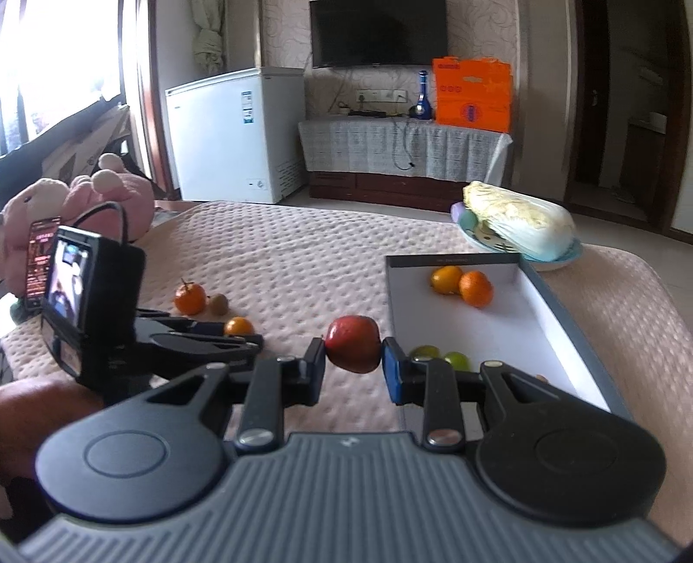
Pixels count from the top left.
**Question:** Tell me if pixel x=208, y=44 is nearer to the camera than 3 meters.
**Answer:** Yes

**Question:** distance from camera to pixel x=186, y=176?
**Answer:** 2.00 meters

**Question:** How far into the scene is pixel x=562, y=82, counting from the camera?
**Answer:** 1.43 meters

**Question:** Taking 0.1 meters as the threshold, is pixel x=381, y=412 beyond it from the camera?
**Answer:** Yes

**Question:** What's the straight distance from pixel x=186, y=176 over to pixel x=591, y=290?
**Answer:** 2.33 meters

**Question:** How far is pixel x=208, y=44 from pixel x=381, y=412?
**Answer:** 2.78 meters

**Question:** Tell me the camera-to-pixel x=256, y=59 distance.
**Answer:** 2.01 meters

